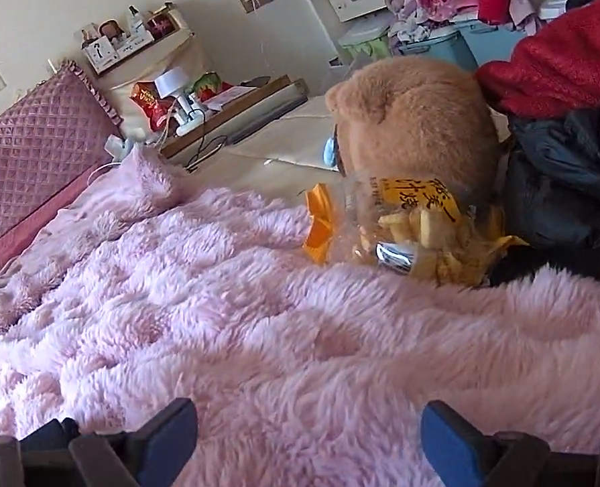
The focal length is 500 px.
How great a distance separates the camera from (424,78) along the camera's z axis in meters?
0.39

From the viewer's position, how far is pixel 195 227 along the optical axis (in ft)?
1.96

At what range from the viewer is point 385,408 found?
0.571 feet

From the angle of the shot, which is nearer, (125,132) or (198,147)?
(198,147)

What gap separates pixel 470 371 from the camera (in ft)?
0.62

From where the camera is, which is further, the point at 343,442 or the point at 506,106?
the point at 506,106

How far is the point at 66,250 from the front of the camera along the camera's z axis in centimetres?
85.5

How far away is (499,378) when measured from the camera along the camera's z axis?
0.18 meters

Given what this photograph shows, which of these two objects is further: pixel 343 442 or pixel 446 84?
pixel 446 84

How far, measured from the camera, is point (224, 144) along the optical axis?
139.9cm

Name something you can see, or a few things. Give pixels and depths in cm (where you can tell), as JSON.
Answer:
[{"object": "blanket", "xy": [318, 341], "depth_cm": 25.4}, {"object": "pants", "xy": [50, 439]}, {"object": "brown plush bear", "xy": [412, 120], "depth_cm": 39.1}, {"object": "yellow snack bag", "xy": [419, 234], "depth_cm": 33.5}]

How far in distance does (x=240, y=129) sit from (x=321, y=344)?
1273mm

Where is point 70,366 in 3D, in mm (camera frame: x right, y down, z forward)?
(-190, 98, 374)

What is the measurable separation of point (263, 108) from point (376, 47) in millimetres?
1165

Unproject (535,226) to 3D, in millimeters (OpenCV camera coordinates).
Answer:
(163, -15, 322)

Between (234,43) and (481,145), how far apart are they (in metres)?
2.29

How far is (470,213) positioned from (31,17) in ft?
7.93

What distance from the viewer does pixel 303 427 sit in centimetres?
19.0
